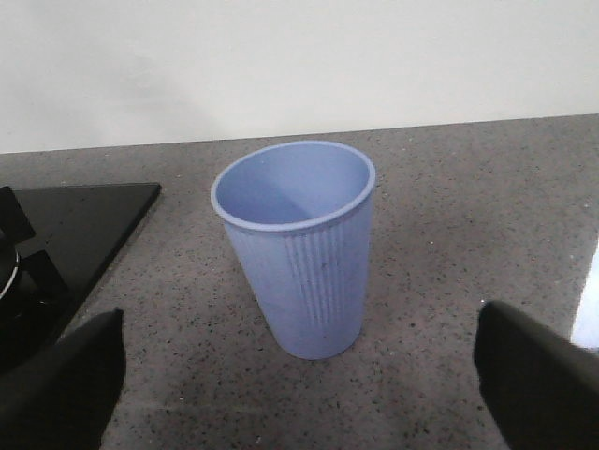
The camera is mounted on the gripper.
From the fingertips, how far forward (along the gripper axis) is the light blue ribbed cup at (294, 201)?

About 0.16 m

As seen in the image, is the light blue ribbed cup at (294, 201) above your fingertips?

Yep

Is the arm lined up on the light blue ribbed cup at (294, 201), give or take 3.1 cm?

Yep

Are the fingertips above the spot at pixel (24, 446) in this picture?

Yep

